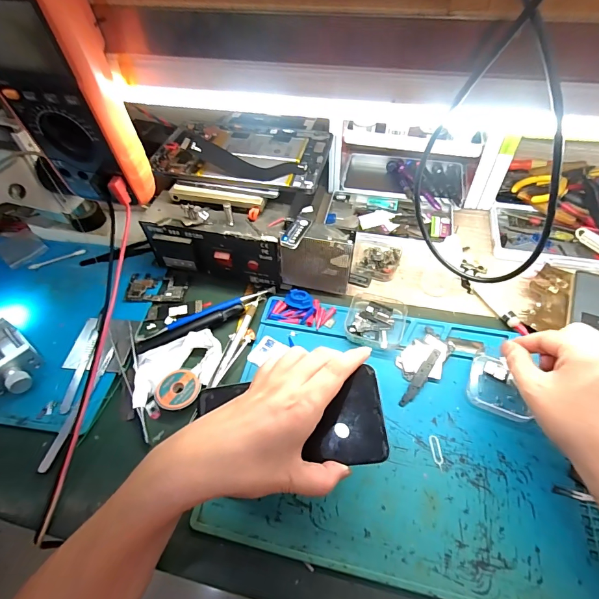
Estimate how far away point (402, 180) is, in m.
0.573
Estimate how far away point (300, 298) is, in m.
0.434
